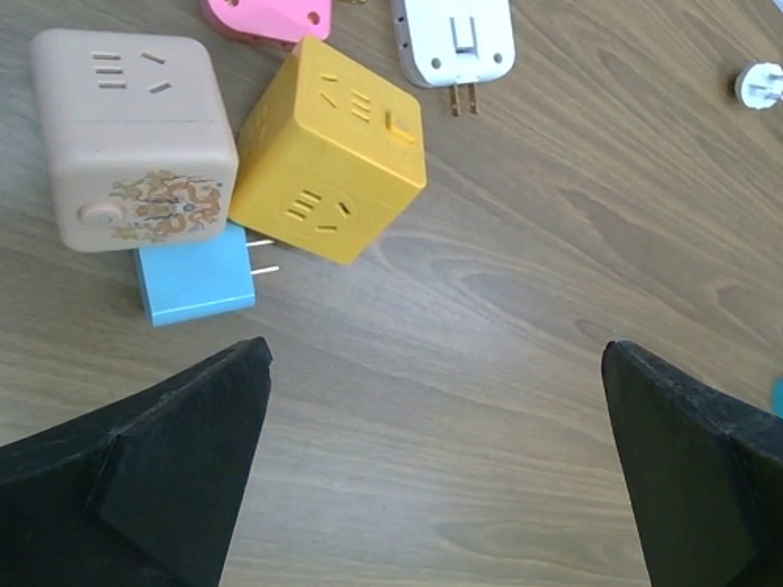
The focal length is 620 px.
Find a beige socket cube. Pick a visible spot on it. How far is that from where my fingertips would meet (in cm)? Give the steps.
Where the fingertips would meet: at (436, 351), depth ≈ 14.9 cm
Beige socket cube: at (137, 135), depth ≈ 19.2 cm
Ahead = object depth − fingertip depth = 19.2 − 14.9 = 4.3 cm
Right of the fingertips ≈ -9.6 cm
Down from the fingertips ≈ -6.3 cm
Straight-line distance = √(ahead² + right² + down²) = √(4.3² + (-9.6)² + (-6.3)²) = 12.3 cm
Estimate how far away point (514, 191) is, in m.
0.37
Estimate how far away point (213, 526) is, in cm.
11.8
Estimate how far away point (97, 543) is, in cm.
8.1
